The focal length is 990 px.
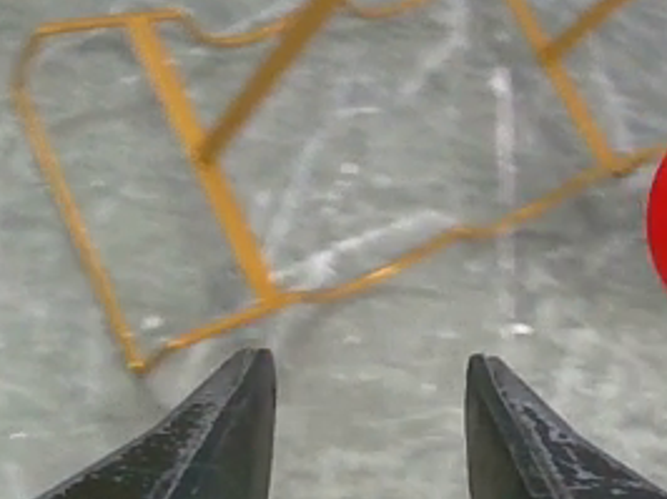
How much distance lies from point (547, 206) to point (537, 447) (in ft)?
1.614

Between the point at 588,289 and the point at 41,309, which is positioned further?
the point at 588,289

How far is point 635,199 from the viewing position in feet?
2.024

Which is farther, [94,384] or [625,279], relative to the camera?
[625,279]

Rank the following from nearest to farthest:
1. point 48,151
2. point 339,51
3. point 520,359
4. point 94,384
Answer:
point 94,384 < point 48,151 < point 520,359 < point 339,51

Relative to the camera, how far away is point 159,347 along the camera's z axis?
0.446 metres

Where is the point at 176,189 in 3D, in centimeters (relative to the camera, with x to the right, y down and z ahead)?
(-7.6, -2.9, 48.2)

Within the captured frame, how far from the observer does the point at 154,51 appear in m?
0.450

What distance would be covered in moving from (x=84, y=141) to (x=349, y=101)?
0.502 ft

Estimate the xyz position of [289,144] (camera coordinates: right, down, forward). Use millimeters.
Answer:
(-23, -55, 520)

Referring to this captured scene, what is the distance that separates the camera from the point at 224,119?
407 millimetres

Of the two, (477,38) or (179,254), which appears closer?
(179,254)

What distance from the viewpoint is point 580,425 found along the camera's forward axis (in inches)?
20.62

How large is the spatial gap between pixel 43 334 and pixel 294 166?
15.9 cm

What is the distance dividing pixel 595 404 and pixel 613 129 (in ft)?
0.641

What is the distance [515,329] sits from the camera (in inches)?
21.01

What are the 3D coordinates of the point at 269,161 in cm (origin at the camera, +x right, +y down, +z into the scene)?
(-3.2, -4.5, 51.1)

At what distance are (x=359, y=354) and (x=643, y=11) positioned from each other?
1.226 feet

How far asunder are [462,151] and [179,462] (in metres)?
0.489

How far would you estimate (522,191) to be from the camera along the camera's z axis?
578mm

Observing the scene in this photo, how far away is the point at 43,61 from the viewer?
1.575 ft

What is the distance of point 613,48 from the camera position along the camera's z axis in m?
0.667

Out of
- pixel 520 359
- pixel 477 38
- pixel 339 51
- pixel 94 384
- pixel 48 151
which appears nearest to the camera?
pixel 94 384
